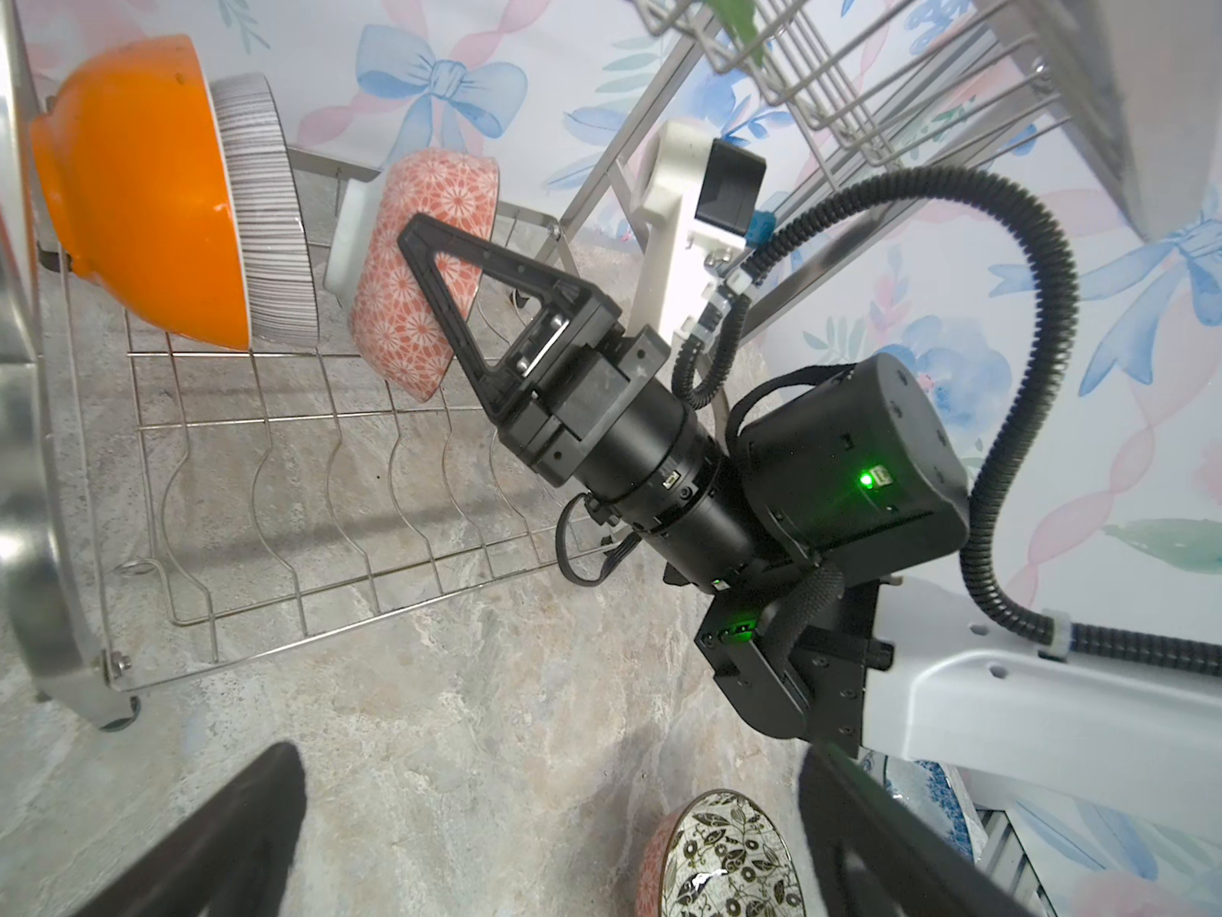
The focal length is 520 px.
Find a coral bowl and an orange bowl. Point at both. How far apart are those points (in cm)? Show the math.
Coral bowl: at (391, 319), depth ≈ 22.2 cm
Orange bowl: at (144, 200), depth ≈ 18.7 cm
Difference across the image ≈ 8.4 cm
Depth difference = 22.2 - 18.7 = 3.5 cm
Distance = sqrt(difference across the image^2 + depth difference^2) = sqrt(8.4^2 + 3.5^2) = 9.1 cm
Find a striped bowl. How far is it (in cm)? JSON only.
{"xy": [267, 208], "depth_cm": 20.7}
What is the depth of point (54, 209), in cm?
19.1
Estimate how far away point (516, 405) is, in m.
0.209
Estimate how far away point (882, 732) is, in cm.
21.4
